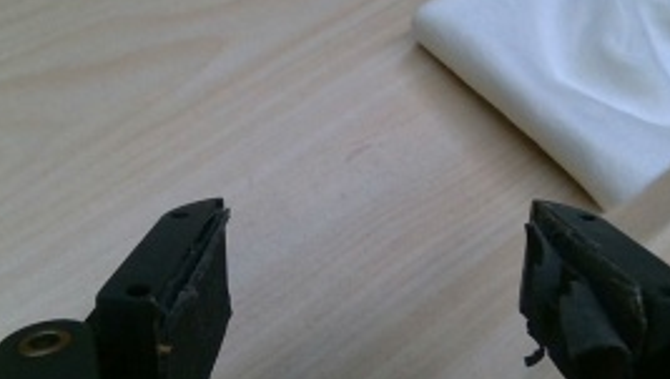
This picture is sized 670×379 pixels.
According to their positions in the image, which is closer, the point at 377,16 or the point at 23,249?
the point at 23,249

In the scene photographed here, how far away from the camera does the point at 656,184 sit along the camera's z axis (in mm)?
160

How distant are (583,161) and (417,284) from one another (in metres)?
0.057

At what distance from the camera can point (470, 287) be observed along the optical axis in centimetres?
13.8

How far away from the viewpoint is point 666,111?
16.3 cm

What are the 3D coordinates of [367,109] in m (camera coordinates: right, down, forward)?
(0.010, -0.024, 0.166)

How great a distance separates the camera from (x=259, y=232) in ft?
0.463

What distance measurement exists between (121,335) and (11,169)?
103mm

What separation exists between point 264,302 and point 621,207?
0.340ft

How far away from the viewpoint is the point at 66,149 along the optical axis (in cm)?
15.0

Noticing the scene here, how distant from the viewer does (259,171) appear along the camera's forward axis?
15.1 cm

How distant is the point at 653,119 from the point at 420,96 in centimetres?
6.9

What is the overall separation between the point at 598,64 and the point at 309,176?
0.095 metres

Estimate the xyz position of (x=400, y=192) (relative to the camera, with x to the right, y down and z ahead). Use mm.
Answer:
(18, 1, 151)

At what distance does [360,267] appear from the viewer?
0.453 ft

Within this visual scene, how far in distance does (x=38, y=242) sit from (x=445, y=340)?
0.339 feet

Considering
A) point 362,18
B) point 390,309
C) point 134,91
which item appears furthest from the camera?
point 362,18

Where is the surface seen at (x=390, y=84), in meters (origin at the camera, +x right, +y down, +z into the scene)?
(0.017, -0.033, 0.172)

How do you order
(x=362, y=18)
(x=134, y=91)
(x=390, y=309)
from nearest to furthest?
(x=390, y=309), (x=134, y=91), (x=362, y=18)

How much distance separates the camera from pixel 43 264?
0.132 meters

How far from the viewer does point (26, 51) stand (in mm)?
167

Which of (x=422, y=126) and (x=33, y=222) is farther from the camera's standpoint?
(x=422, y=126)

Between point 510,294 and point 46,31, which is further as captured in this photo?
point 46,31
